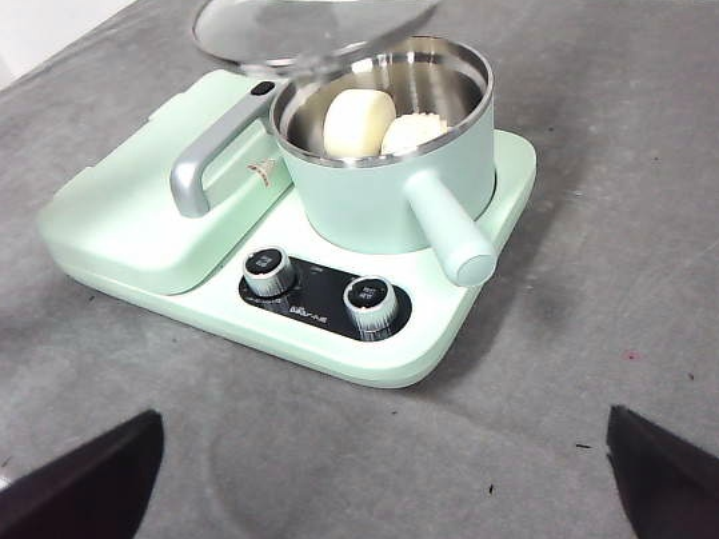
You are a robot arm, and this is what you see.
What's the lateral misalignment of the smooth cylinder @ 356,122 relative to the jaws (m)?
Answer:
0.020 m to the left
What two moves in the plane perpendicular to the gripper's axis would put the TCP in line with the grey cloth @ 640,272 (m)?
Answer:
0.191 m to the right, 0.083 m down
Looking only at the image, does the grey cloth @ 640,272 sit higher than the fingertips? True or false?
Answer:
true
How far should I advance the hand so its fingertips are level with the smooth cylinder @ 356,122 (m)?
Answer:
0.348 m
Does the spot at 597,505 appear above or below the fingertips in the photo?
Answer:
below
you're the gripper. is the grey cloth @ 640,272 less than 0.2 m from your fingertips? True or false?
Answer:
false
